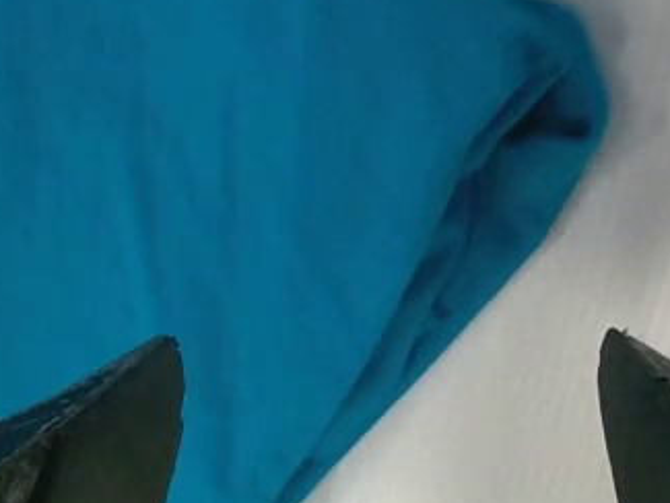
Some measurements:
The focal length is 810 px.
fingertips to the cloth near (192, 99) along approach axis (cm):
9
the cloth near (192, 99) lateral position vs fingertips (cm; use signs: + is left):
+6
